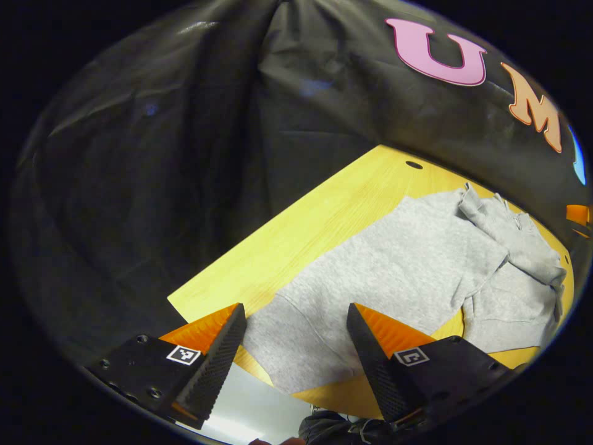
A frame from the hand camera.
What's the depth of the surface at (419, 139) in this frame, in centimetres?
about 49.1 centimetres
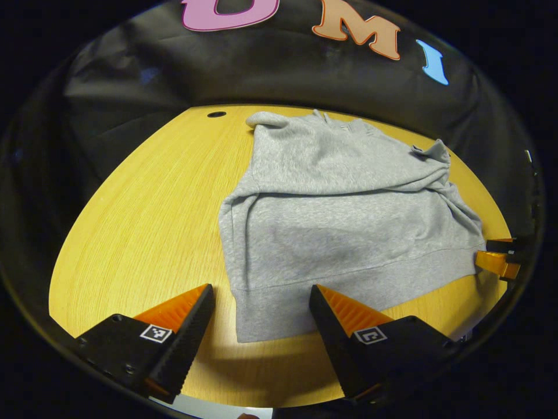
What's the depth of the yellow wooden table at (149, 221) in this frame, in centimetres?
about 18.2 centimetres
